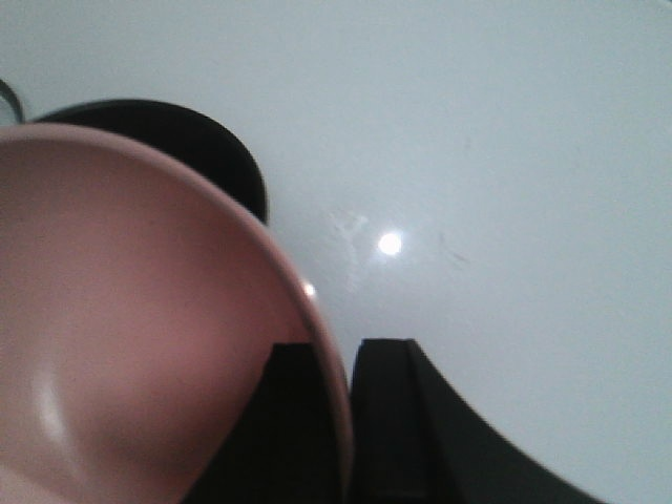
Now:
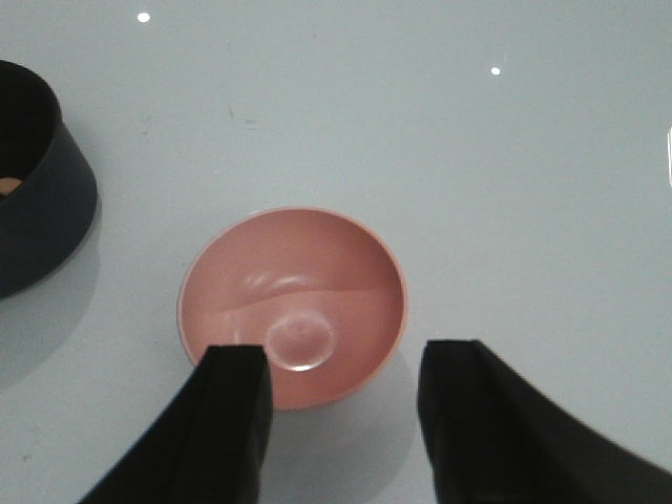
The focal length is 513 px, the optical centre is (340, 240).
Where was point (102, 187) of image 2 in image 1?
hidden
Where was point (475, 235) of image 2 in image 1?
out of view
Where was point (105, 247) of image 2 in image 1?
hidden
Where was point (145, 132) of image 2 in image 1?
[336, 214]
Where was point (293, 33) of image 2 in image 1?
[552, 132]
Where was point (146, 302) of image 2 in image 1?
hidden
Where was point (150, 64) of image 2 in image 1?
[367, 117]
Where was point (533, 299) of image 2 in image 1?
out of view
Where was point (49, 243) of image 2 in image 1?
hidden
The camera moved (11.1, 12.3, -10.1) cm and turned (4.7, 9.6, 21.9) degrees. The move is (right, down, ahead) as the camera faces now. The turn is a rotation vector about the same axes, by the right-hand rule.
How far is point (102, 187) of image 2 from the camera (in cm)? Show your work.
Same point in image 1: hidden, so can't triangulate
Estimated depth ~ 43.3 cm
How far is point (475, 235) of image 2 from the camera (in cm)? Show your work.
Same point in image 1: out of view, so can't triangulate
Estimated depth ~ 39.9 cm
